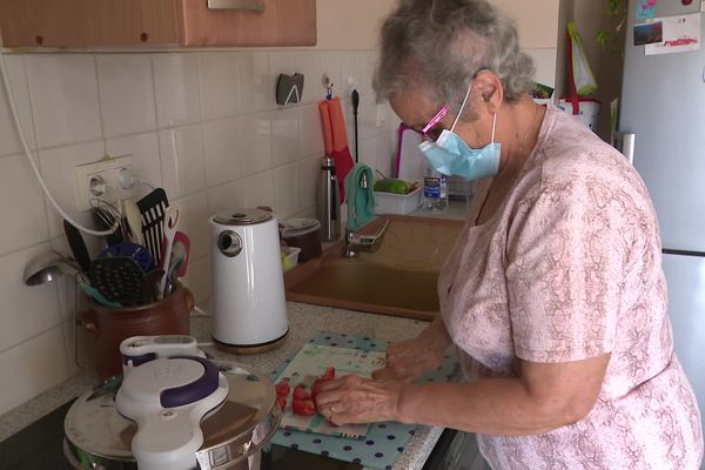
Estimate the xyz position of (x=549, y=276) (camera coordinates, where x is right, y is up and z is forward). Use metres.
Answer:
(0.23, -0.05, 0.79)

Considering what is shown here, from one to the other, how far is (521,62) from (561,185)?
203mm

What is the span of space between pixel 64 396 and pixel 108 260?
273mm

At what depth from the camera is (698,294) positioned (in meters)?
2.45

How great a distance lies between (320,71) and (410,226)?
0.55m

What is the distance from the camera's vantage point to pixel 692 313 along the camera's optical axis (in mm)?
2463

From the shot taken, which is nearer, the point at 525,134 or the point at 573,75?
the point at 525,134

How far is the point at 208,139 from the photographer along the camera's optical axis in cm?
149

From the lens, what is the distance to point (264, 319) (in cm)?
124

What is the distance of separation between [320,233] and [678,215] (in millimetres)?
1360

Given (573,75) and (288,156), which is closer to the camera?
(288,156)

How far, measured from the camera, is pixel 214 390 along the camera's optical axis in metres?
0.82

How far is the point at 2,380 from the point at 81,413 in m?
0.35

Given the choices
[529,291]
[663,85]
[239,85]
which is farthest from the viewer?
[663,85]

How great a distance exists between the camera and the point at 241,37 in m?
1.02

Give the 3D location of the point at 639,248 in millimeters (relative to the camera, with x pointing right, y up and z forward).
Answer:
(353, -17, 844)

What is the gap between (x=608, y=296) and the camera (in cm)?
79

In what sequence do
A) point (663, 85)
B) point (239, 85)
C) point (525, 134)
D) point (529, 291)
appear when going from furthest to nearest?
point (663, 85) → point (239, 85) → point (525, 134) → point (529, 291)

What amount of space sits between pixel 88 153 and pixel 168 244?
219 mm

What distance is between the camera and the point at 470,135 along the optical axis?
3.16 ft

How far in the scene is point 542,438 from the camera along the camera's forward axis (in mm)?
1004

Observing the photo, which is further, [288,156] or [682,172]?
[682,172]

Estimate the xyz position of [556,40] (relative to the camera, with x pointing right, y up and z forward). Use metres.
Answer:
(0.73, 0.69, 2.45)
